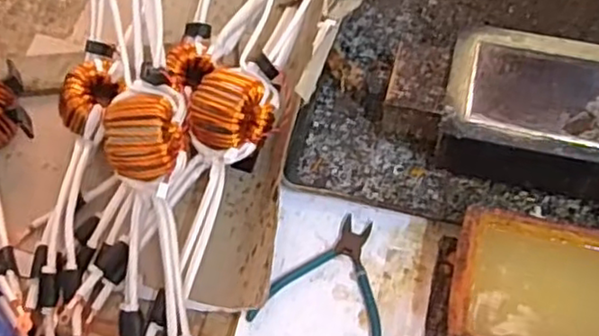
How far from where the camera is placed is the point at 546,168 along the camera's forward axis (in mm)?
611

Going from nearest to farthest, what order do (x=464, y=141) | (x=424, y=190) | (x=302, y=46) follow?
1. (x=464, y=141)
2. (x=424, y=190)
3. (x=302, y=46)

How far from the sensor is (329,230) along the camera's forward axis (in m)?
0.653

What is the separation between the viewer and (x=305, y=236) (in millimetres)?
652

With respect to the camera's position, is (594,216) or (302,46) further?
(302,46)

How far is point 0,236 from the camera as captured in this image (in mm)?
673

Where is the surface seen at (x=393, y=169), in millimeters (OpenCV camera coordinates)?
(100, 2, 684)

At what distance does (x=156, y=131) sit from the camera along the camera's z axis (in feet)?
1.958

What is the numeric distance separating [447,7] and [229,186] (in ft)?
1.146

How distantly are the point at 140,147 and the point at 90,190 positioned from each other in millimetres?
149

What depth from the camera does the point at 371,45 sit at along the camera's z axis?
2.539 feet

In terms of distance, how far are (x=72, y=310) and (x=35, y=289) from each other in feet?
0.167

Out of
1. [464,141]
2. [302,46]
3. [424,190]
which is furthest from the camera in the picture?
[302,46]

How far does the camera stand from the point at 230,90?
652 mm

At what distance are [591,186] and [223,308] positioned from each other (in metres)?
0.377

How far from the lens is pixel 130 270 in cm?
62.5

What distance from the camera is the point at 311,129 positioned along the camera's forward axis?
715mm

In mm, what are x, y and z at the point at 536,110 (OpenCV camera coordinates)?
(228, -55, 618)

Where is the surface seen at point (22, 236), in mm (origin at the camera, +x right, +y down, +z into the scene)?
(-294, 74, 694)

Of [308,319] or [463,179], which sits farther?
[463,179]

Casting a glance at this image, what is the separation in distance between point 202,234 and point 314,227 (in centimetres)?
11.3

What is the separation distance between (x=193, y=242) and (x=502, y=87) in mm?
337

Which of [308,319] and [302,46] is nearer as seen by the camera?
[308,319]
